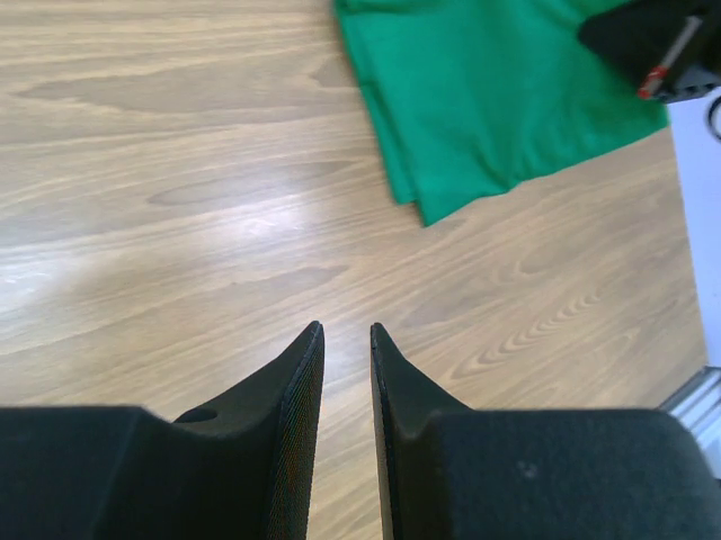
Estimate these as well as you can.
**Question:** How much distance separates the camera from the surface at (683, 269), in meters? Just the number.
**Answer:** 0.64

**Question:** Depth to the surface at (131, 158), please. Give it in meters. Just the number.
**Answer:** 0.28

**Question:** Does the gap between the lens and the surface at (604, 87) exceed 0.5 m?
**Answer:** no

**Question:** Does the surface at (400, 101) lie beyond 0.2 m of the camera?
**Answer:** yes

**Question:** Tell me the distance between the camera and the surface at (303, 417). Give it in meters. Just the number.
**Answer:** 0.10

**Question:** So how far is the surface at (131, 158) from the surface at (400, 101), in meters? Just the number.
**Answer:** 0.21

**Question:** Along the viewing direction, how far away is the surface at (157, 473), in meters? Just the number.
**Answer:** 0.04

